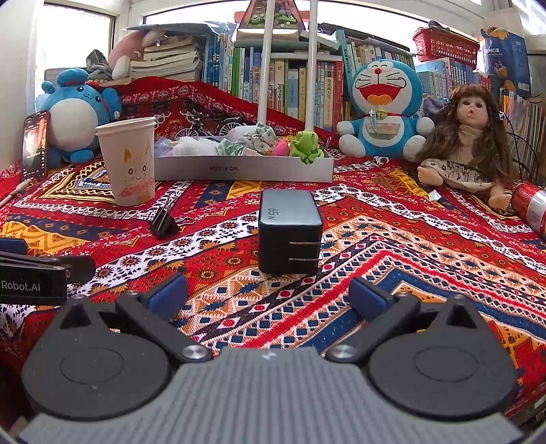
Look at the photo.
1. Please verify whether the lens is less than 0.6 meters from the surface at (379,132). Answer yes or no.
yes
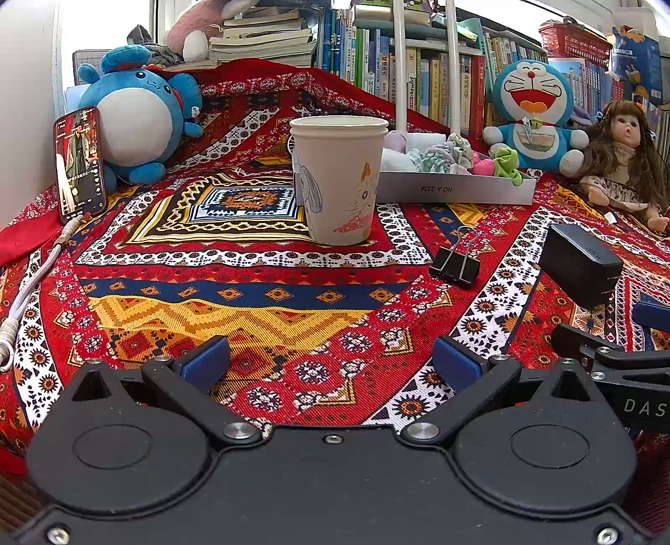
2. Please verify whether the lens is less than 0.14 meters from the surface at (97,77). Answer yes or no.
no
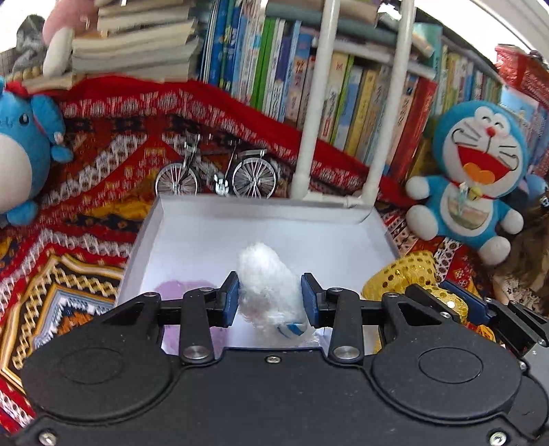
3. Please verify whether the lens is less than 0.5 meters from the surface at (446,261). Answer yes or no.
yes
